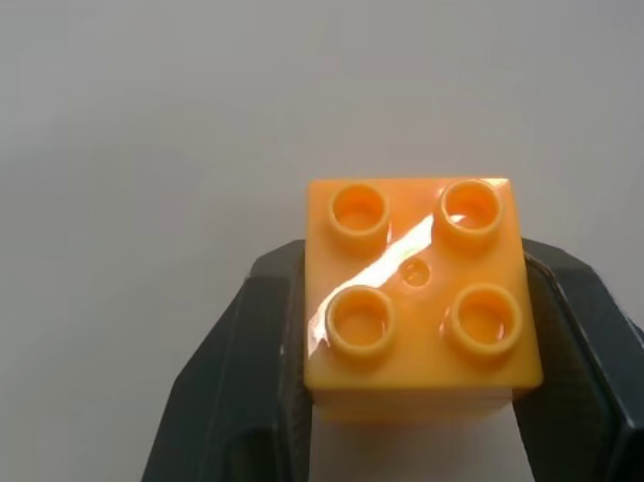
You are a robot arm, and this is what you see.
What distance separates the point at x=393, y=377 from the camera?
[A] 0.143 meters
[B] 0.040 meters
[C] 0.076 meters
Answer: C
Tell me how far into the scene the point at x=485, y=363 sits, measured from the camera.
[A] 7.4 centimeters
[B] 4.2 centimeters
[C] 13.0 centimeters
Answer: A
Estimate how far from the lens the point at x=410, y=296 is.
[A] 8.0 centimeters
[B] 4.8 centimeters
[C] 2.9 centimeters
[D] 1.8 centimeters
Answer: A
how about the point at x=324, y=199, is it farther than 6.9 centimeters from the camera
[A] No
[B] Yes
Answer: B
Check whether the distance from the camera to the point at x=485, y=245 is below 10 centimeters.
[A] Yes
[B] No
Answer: A
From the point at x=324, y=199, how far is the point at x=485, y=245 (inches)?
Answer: 1.0 inches
